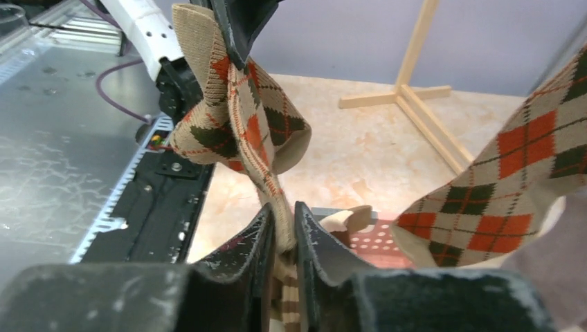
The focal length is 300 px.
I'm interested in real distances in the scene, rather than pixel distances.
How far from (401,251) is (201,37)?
0.28m

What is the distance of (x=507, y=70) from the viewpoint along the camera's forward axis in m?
0.72

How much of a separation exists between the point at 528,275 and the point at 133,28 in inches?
21.88

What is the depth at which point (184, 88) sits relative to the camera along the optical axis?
1.371ft

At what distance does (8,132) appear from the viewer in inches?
19.96

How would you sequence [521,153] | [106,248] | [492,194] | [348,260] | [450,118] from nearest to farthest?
[348,260]
[521,153]
[492,194]
[106,248]
[450,118]

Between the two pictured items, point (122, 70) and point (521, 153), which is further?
point (122, 70)

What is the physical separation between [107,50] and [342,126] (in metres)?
0.60

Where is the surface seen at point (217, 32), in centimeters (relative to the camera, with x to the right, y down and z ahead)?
(-3.6, -6.5, 14.2)

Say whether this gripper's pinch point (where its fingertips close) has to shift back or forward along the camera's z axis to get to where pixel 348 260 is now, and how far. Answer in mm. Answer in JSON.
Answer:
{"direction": "back", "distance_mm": 69}

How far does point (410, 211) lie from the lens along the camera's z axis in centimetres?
29.6

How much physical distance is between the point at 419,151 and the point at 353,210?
0.29m

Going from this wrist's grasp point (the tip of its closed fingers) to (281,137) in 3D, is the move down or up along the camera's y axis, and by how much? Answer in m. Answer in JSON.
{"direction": "up", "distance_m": 0.041}

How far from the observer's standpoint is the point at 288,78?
697mm

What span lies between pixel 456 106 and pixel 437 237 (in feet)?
1.60

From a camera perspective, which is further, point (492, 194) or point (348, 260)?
point (492, 194)

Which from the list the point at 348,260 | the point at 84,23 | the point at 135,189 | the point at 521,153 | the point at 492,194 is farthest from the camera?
the point at 84,23

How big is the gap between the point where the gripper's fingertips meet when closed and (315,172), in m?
0.36

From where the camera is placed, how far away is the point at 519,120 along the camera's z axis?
7.45 inches

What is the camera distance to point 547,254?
26.8 centimetres

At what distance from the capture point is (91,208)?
0.42 meters

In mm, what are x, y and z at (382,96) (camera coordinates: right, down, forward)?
(191, -154, 642)

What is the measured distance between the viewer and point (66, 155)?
48.3cm

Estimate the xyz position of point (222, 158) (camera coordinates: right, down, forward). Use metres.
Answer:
(-0.043, -0.006, 0.181)

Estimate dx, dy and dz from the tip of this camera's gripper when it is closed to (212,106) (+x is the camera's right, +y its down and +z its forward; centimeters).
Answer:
(-3.8, -5.2, 0.5)

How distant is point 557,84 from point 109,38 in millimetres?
897
